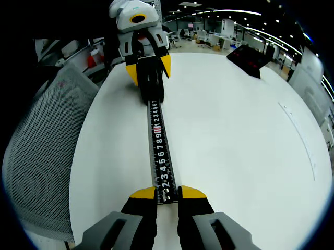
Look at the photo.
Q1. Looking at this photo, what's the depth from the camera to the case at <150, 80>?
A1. 17.8 cm.

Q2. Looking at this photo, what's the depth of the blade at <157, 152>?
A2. 14.1 cm.

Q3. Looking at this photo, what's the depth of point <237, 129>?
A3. 17.0 cm.

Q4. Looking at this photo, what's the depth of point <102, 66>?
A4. 79.9 cm.

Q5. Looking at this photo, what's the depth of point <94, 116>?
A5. 21.3 cm.

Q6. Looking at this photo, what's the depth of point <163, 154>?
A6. 13.9 cm.

